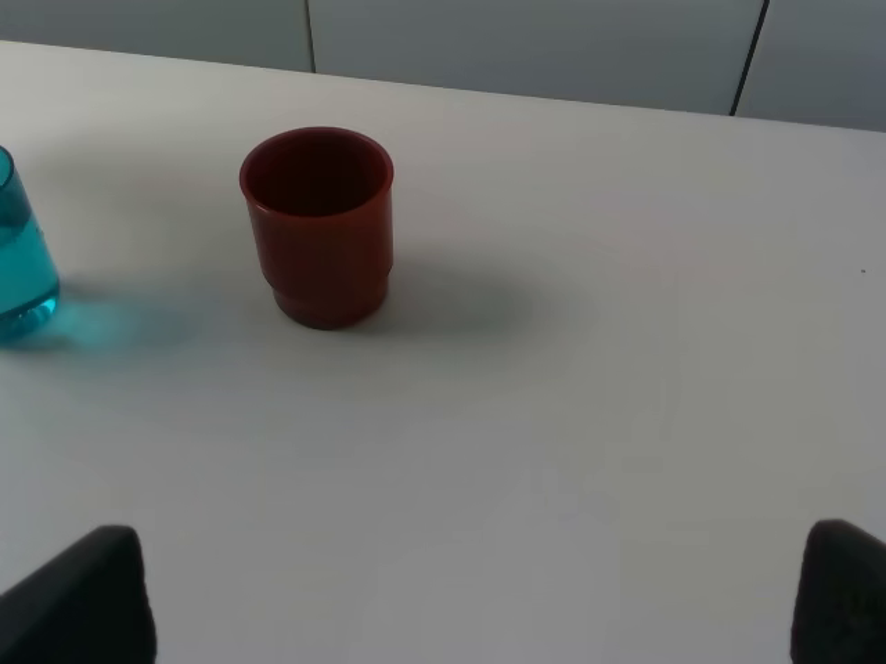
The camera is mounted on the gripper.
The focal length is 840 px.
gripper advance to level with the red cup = 352 mm
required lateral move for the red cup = Left
